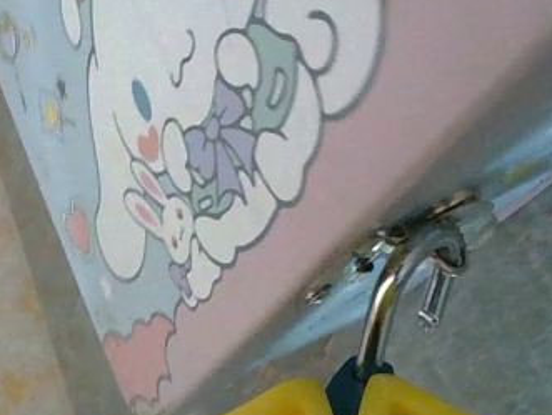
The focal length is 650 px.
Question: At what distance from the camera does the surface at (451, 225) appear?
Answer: 93 millimeters

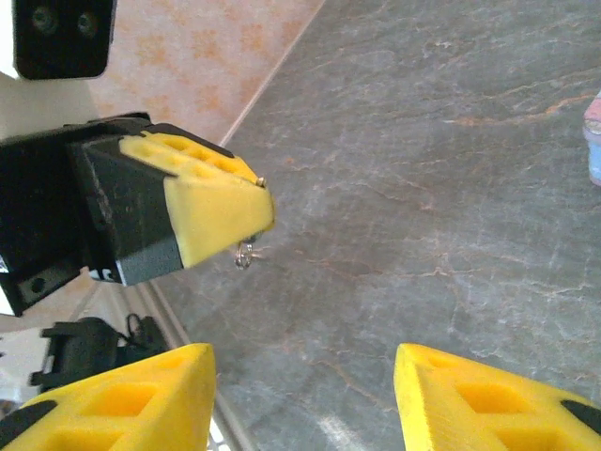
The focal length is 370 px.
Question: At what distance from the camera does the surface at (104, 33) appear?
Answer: 147 millimeters

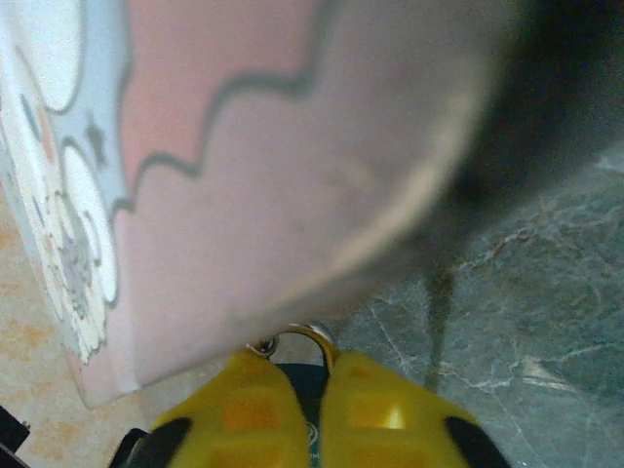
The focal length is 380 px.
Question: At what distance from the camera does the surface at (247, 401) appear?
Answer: 71 millimeters

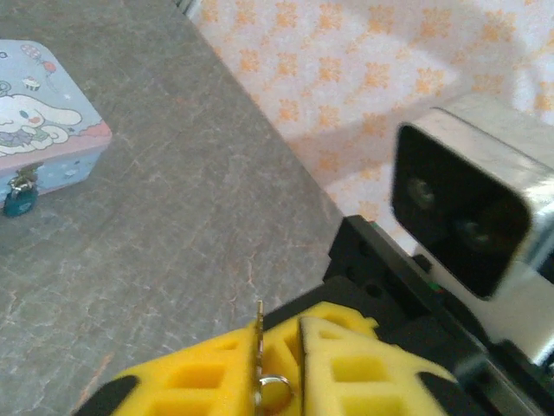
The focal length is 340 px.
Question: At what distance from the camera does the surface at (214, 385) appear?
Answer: 72 millimeters

